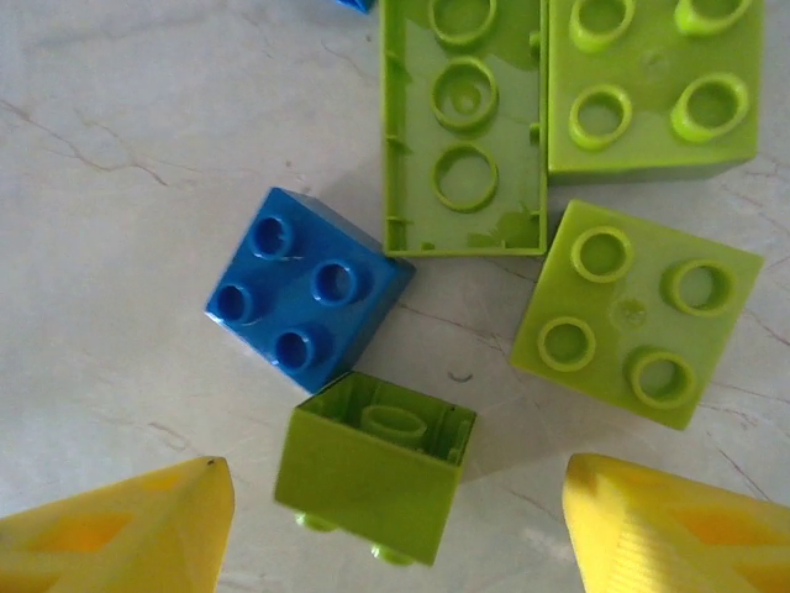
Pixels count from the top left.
Input: Need depth of the green brick at (x=635, y=308) from the camera. Give it in cm. Format: JSON
Output: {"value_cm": 8.1}
Input: Depth estimate for the blue brick at (x=309, y=287), please. Give it in cm. Format: JSON
Output: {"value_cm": 9.6}
Input: Give your best guess for how wide the green brick at (x=635, y=308) is. Give it in cm. Format: JSON
Output: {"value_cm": 3.1}
